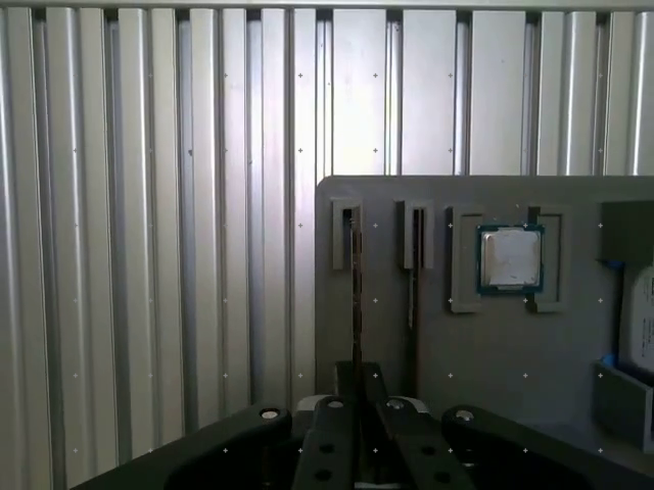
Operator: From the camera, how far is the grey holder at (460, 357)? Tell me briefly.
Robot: Depth: 22.9 cm.
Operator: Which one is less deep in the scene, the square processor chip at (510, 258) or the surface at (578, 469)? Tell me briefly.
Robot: Should be the surface at (578, 469).
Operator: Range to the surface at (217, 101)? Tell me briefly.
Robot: About 22.6 cm from the camera.
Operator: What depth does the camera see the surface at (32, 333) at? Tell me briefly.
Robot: 23.3 cm from the camera.
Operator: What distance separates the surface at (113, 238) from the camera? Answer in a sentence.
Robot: I'd estimate 23.0 cm.
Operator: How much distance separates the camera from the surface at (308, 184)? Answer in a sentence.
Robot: It's roughly 22.8 cm from the lens.
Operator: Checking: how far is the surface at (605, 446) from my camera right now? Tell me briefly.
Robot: 23.4 cm.
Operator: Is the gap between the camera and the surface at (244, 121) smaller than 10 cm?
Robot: nope
